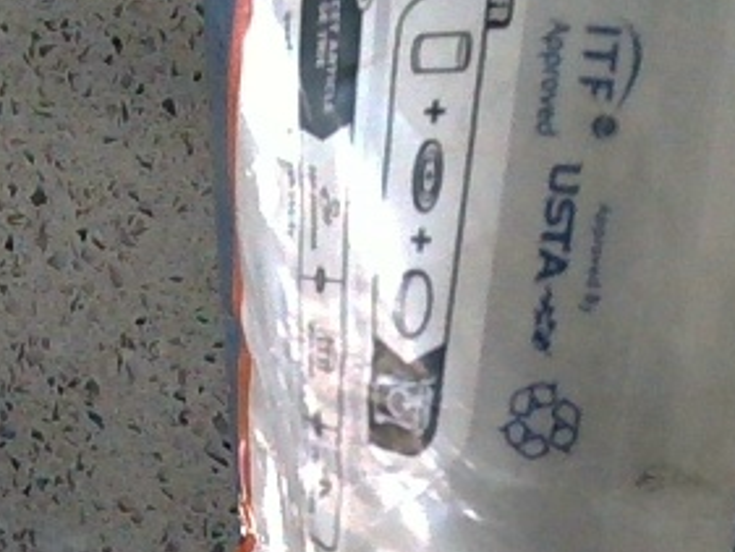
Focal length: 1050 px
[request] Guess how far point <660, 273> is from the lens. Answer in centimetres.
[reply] 6.4
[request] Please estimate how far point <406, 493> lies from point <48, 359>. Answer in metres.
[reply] 0.108
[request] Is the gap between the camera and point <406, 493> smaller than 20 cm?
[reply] yes
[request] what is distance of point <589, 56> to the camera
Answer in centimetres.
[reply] 6.4
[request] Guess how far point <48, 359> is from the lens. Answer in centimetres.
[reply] 16.3
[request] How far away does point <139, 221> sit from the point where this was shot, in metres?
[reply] 0.158
